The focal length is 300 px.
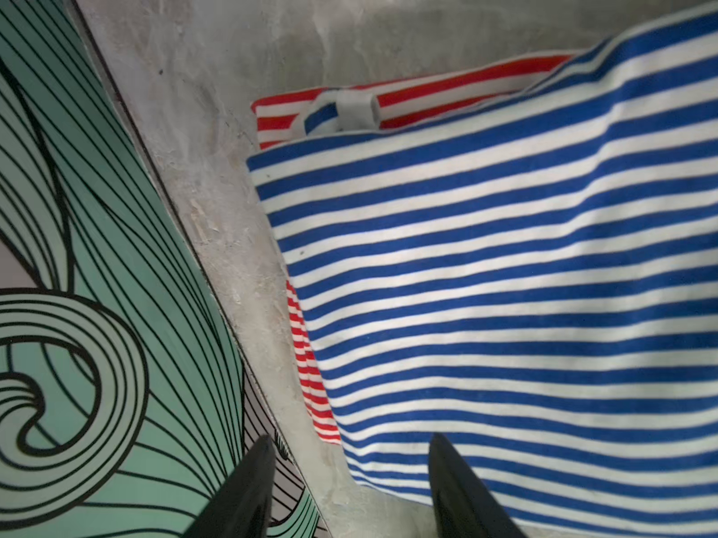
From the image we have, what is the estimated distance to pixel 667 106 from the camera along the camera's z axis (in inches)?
3.77

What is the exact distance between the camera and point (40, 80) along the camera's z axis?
17.0cm

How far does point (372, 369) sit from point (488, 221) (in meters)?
0.09

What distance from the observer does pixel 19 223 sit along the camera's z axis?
0.15 metres

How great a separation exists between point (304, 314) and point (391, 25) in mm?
132

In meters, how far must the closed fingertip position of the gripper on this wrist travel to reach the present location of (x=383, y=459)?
0.10

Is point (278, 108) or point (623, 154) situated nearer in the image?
point (623, 154)

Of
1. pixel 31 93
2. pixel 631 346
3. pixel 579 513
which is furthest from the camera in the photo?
pixel 31 93

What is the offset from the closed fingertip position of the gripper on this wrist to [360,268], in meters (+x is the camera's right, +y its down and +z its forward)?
(0.003, -0.052, 0.049)

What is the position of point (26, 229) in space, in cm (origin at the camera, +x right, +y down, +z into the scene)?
(-17.8, -2.0, 15.7)

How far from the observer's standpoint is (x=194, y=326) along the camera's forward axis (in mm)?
234

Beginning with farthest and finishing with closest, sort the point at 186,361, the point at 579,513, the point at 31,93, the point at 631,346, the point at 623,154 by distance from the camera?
the point at 186,361
the point at 31,93
the point at 579,513
the point at 631,346
the point at 623,154

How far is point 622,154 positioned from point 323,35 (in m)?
0.13

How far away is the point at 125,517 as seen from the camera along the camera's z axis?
17.4cm

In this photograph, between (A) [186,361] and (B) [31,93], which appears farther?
(A) [186,361]

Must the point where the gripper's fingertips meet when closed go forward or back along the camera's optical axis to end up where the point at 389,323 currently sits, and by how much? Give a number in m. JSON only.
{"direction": "forward", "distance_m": 0.058}

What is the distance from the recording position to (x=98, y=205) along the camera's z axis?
18.8cm

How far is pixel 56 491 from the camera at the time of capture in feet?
0.49

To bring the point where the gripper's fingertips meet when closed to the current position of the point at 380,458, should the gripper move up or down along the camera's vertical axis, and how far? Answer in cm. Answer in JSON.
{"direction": "down", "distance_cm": 5.2}

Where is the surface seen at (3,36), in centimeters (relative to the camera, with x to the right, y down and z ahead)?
(-19.1, -11.7, 15.9)

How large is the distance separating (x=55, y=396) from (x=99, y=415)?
0.082ft

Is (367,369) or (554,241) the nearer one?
(554,241)

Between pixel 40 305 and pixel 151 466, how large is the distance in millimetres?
113

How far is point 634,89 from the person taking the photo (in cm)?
9.6

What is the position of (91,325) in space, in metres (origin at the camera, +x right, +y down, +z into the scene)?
(-0.160, 0.031, 0.176)

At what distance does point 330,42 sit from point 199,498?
0.29 m

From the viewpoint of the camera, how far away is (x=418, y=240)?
131 mm
